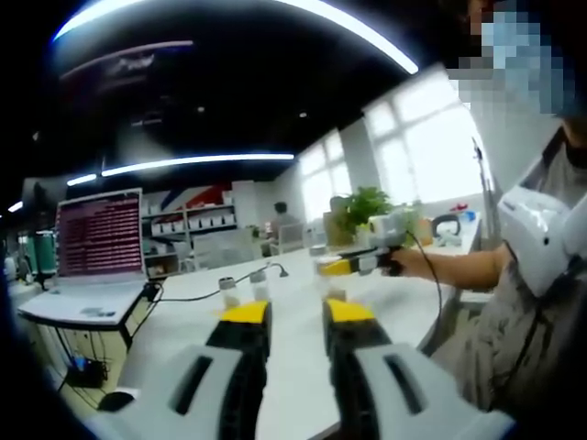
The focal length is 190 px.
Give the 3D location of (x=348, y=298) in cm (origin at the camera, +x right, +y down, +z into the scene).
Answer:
(12.4, 20.2, 43.5)

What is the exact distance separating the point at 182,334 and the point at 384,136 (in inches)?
125.79

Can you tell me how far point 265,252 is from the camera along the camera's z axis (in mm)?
3364

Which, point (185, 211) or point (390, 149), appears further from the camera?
point (185, 211)

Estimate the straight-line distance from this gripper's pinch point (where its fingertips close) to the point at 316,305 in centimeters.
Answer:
34.8

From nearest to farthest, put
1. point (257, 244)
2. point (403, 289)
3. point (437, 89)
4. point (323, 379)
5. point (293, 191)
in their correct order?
point (323, 379) → point (403, 289) → point (437, 89) → point (257, 244) → point (293, 191)

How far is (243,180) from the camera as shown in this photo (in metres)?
5.437

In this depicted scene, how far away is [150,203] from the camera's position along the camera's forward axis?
4.141m

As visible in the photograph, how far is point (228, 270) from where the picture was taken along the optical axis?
3.470ft

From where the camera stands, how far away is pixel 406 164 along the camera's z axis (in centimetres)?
238.3

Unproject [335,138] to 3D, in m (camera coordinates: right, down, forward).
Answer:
(0.744, -1.569, 3.572)

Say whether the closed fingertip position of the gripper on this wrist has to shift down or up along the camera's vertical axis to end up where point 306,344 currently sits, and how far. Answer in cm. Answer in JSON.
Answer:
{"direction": "down", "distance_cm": 16.2}

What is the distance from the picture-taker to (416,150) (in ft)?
7.193

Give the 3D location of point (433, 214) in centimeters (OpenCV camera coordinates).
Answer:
(182.9, -4.2, 212.8)

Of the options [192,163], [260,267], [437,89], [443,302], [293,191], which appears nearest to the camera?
[443,302]

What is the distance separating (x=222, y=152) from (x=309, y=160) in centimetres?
202.9

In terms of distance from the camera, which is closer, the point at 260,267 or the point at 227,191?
the point at 260,267

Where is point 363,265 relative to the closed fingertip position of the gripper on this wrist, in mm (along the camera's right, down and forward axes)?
(121, 37, 201)

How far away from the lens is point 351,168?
10.831ft

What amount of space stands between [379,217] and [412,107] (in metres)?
2.731

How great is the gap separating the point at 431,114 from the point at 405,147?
661 mm

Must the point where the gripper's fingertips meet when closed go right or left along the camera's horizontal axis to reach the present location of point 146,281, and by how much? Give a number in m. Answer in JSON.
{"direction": "left", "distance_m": 0.360}

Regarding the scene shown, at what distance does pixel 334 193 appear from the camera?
12.421ft

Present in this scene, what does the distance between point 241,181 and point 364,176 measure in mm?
3677

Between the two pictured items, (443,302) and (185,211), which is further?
(185,211)

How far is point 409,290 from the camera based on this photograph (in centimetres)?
37.8

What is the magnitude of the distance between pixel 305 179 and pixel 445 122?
3.388 m
